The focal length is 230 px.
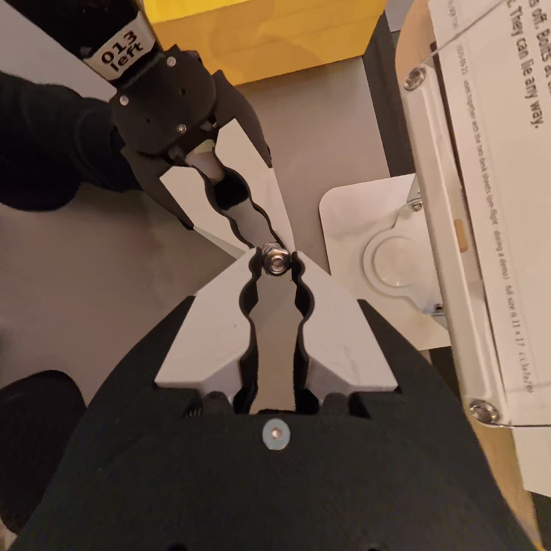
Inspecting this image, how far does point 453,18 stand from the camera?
13.5 cm

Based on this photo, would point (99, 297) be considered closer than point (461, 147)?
No

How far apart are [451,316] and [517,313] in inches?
1.15

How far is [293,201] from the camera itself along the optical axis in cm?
31.9

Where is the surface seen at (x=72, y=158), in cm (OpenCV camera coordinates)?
(-21.8, -12.5, 24.8)

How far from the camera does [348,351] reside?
7.3 cm

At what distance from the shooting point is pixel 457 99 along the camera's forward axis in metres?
0.134

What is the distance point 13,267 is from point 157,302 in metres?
0.216

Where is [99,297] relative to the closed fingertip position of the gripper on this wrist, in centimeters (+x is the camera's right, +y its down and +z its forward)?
(-24.2, 4.4, 16.6)

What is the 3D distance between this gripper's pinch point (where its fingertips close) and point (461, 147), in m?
0.124

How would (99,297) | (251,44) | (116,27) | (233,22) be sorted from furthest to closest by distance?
(99,297)
(251,44)
(233,22)
(116,27)

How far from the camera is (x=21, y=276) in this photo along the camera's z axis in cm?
32.5

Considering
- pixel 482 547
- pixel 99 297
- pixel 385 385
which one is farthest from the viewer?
pixel 99 297

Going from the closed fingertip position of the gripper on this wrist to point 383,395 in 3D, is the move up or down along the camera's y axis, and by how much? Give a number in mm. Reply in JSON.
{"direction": "down", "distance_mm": 46}

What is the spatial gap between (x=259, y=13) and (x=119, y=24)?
213 mm

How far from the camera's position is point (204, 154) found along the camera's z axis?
0.179 m

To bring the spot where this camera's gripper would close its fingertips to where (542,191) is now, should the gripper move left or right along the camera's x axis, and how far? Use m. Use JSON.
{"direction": "right", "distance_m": 0.130}

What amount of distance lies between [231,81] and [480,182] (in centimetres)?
34.7

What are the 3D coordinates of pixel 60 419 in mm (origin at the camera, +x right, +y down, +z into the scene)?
(-270, 181, 291)

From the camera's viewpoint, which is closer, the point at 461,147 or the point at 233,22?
the point at 461,147

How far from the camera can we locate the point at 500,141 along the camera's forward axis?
0.403 feet

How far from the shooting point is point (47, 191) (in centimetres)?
32.3

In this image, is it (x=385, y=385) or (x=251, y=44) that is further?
(x=251, y=44)

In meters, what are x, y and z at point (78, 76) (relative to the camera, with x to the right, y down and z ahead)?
(-0.299, -0.303, 0.352)

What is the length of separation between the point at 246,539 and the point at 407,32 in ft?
0.843

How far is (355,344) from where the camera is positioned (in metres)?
0.075

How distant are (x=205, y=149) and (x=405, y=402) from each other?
19.6 cm
